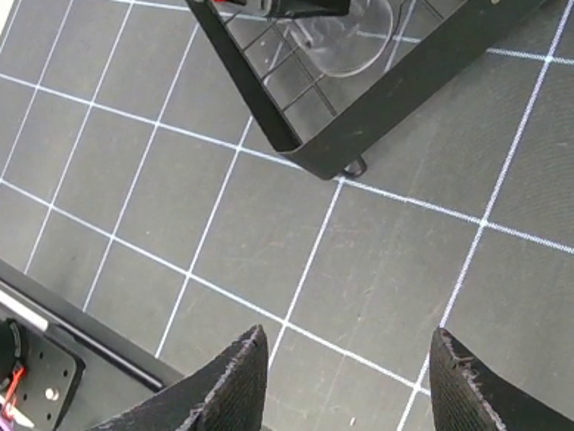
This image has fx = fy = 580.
(1) Depth of the spot at 115,288 minus depth of the spot at 517,177? No need to be exact. Tell me briefly.
Solution: 0.18 metres more distance.
(2) Which lies at the greater depth: the spot at 498,0 or the spot at 400,173? Tell me briefly.
Solution: It would be the spot at 400,173.
(3) Find the depth of the spot at 438,132. No need to be exact. Tell me briefly.
Solution: Estimated at 0.37 metres.
(4) Which one is less deep in the scene, the spot at 98,391 or the spot at 379,415? Tell me briefly.
Solution: The nearer one is the spot at 379,415.
